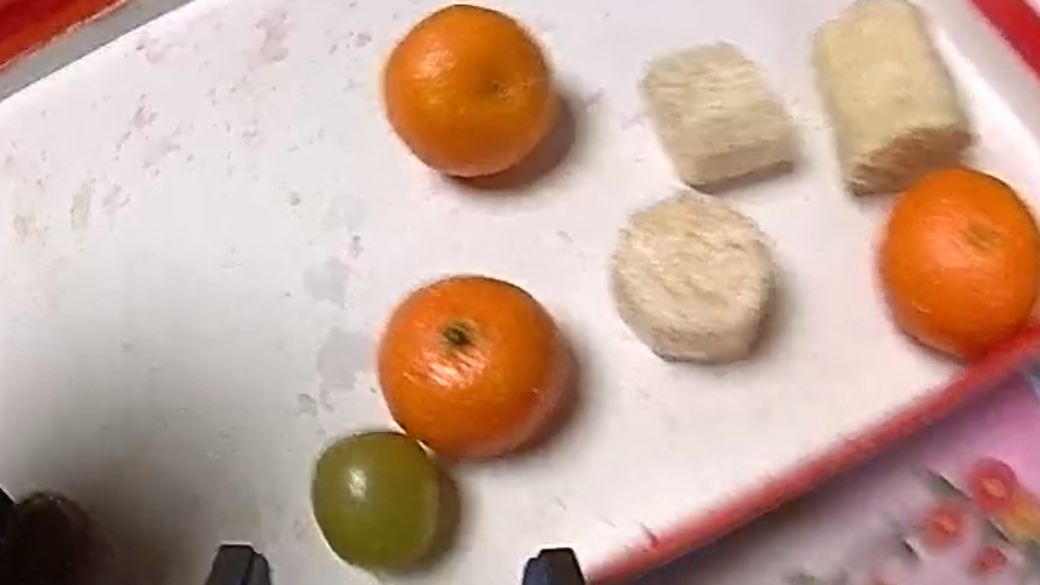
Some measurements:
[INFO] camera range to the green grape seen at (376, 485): 16.1 centimetres
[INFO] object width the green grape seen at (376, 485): 2.4 centimetres
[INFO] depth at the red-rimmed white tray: 22.5 centimetres
